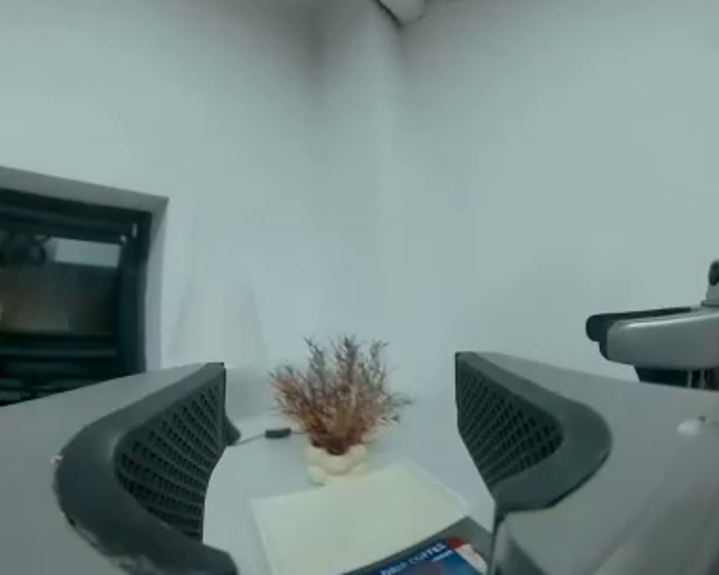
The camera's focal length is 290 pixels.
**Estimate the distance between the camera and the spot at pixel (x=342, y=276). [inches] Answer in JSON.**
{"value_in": 42.7}

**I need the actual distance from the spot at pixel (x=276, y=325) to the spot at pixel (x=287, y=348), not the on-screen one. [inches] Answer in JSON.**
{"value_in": 4.1}

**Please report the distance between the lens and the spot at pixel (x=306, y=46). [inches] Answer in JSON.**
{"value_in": 41.8}

